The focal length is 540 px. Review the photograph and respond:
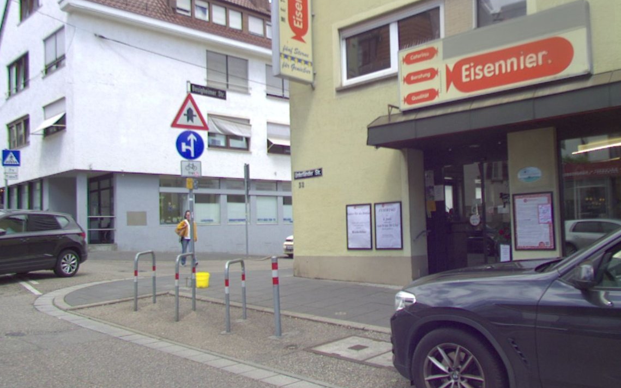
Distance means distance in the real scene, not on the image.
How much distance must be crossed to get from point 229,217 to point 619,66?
18.8m

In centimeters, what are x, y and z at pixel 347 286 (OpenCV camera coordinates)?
(71, 172, 1041)

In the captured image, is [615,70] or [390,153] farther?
[390,153]

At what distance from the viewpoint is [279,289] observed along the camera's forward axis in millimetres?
10396

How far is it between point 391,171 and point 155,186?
1419 centimetres

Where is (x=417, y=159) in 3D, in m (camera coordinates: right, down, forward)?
(2.02, -0.63, 10.18)

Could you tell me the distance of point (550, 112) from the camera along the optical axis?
7235 millimetres

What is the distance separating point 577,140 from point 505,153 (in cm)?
165

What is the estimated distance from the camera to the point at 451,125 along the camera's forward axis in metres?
8.30

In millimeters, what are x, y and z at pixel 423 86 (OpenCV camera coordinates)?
(1835, -1691, 8781)

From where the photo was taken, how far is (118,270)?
1569cm

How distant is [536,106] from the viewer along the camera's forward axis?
740 cm

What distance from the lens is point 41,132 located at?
22.1m

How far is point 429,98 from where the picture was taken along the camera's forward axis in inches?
342

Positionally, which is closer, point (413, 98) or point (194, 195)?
point (413, 98)

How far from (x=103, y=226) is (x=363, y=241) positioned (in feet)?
54.1

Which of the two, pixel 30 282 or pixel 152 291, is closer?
pixel 152 291

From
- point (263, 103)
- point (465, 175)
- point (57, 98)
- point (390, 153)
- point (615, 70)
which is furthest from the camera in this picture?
point (263, 103)

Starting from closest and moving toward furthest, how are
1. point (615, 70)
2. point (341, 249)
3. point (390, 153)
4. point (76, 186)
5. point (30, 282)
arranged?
point (615, 70) < point (390, 153) < point (341, 249) < point (30, 282) < point (76, 186)

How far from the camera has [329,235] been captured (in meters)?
11.2

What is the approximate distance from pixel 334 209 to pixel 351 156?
3.74ft

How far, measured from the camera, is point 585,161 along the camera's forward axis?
9.49 metres

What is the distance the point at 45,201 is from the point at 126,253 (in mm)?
4406
